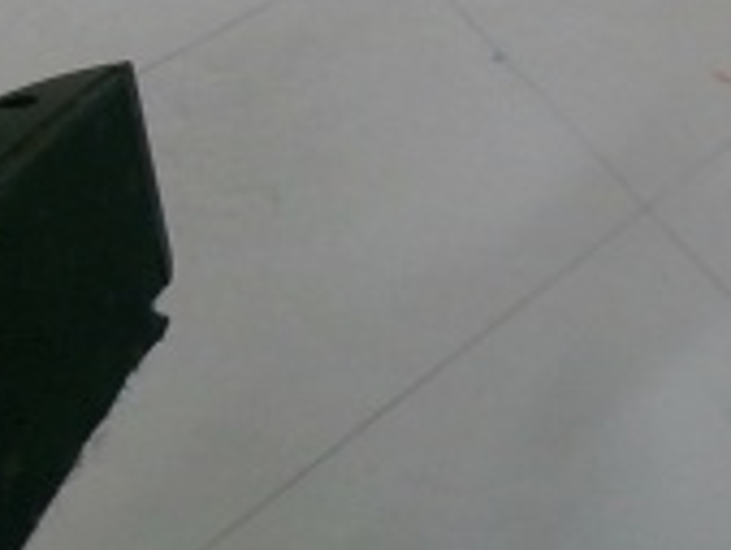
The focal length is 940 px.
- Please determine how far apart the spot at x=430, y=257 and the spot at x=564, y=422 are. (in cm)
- About 4.3 cm.
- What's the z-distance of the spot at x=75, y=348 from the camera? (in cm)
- About 8.3 cm.
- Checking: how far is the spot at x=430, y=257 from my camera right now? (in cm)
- About 19.5 cm.
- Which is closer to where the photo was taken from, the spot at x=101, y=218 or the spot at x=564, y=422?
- The spot at x=101, y=218.
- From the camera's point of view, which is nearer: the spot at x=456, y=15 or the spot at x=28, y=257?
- The spot at x=28, y=257.
